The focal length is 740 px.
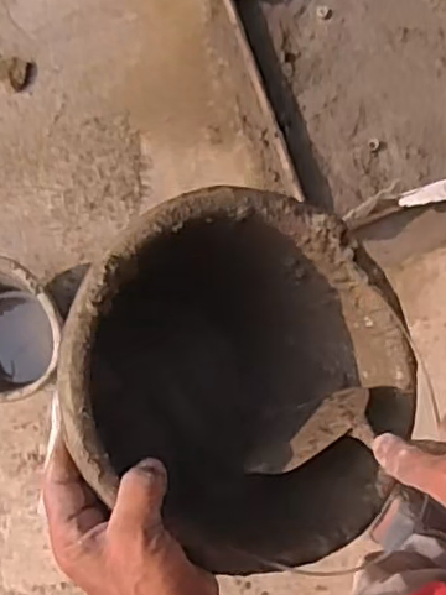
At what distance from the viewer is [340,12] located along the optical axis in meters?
1.471

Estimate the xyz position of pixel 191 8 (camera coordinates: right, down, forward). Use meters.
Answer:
(-0.052, -0.515, 1.483)

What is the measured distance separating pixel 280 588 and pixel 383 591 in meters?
0.720

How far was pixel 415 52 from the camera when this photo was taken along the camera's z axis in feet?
4.703

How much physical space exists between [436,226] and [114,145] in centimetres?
61.0

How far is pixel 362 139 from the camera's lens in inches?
55.87

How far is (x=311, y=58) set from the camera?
145.6 centimetres

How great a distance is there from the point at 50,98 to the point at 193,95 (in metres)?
0.275

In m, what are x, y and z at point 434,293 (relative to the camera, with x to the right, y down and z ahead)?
(0.373, -0.001, 1.301)

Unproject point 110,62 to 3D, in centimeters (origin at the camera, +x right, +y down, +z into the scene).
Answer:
(-20.4, -42.3, 149.9)

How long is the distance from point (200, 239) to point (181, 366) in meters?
0.103

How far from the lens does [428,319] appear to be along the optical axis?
51.10 inches

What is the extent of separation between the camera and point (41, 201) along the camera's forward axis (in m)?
1.475

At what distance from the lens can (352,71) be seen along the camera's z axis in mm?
1447

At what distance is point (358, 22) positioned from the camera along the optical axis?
1.464 m

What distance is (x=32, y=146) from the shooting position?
1.498 m
